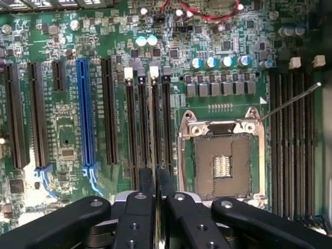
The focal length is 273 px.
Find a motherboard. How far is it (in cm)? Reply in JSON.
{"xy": [67, 56], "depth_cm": 23.5}
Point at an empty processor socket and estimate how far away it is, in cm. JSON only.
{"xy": [223, 163], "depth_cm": 24.1}
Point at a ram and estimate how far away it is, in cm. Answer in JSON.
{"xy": [153, 137], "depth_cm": 23.7}
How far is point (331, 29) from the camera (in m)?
0.223
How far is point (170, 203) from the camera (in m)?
0.104
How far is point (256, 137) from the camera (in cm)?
24.0
